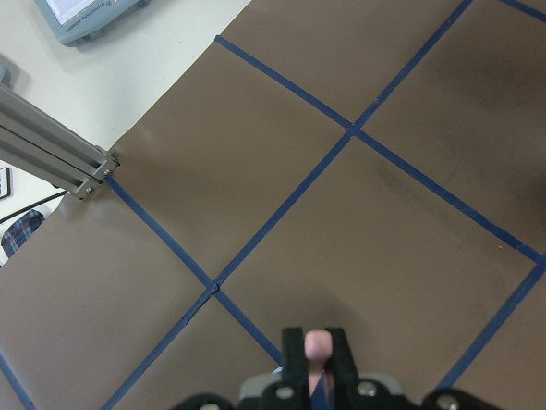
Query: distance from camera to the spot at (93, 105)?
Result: ~0.694 metres
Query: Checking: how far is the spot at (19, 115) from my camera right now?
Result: ~0.419 metres
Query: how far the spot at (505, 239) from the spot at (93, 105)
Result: ~0.617 metres
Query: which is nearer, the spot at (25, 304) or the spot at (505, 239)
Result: the spot at (505, 239)
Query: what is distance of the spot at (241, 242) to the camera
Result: ~0.490 metres
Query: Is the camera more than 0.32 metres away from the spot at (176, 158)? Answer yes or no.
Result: yes
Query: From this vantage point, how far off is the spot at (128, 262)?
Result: ~0.517 metres
